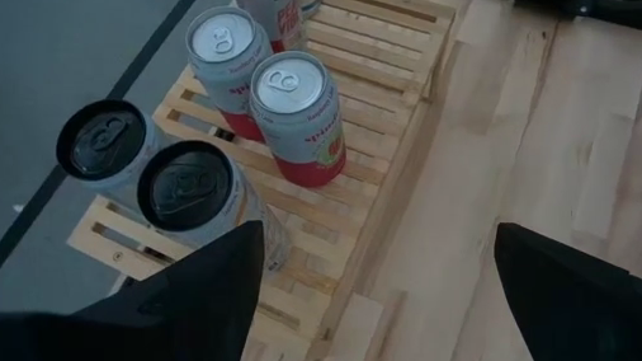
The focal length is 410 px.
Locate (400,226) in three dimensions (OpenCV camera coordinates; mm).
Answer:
(104, 60, 531)

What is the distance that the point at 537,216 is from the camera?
1.678 feet

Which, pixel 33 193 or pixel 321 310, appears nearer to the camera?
pixel 321 310

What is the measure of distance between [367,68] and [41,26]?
2127 mm

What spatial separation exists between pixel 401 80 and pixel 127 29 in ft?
6.061

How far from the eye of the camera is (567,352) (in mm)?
76

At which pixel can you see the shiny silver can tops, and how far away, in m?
[287, 81], 0.292 m

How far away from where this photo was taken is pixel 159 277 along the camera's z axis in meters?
0.075

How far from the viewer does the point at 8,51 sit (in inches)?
76.04

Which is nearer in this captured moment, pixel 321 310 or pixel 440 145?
pixel 321 310

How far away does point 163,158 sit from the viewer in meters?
0.242

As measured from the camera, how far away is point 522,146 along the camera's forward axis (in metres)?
0.550

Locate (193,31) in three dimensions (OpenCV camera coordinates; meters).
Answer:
(-0.099, -0.117, 0.326)

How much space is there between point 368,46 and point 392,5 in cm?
6.3

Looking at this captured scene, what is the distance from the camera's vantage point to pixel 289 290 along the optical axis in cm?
34.8

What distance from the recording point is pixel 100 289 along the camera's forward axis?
1.456 m

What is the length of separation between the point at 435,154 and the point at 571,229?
0.197 metres

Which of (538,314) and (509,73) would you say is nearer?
(538,314)
